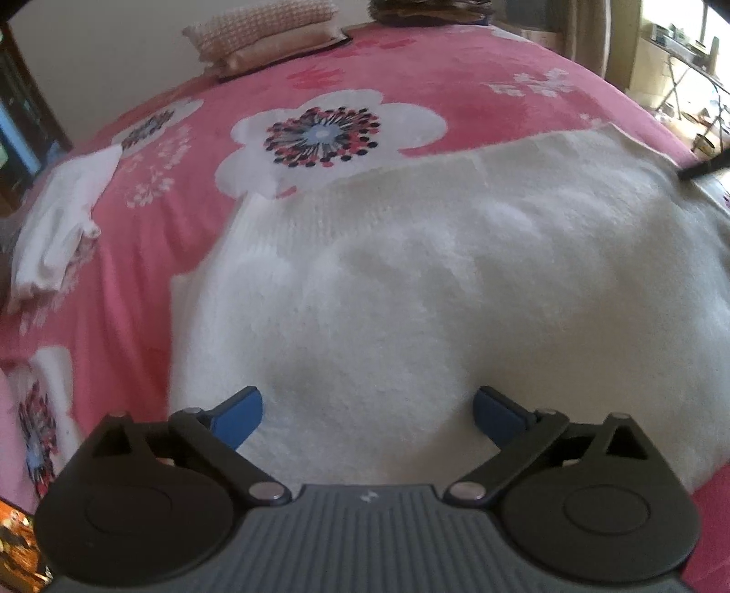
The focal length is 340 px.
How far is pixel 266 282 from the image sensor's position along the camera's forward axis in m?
0.19

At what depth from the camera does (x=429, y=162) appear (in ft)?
0.78

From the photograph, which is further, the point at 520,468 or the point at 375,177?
the point at 375,177

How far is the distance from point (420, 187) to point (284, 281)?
0.380 ft

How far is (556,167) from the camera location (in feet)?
0.72

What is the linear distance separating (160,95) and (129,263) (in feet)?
2.42

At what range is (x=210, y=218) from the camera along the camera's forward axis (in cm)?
27.7

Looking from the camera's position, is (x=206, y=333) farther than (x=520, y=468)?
Yes

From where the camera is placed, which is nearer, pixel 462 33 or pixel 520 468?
pixel 520 468

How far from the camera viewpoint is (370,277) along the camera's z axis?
183mm

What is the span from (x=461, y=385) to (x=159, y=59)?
1854 millimetres

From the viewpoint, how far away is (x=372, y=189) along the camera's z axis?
232 mm

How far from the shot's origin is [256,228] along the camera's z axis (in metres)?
0.22

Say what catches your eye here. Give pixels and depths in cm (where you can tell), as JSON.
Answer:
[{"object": "small crumpled white garment", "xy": [54, 227]}, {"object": "white knit sweater", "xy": [434, 273], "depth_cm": 17.7}, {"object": "pink flowered blanket", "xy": [410, 77], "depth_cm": 39.0}]

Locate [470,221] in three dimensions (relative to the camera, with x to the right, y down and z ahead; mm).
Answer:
(62, -55, 196)

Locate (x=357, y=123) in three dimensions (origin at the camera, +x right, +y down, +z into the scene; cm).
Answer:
(-1.1, -20.6, 33.2)

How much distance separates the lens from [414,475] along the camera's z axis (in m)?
0.13

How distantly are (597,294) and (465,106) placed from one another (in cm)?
28.5
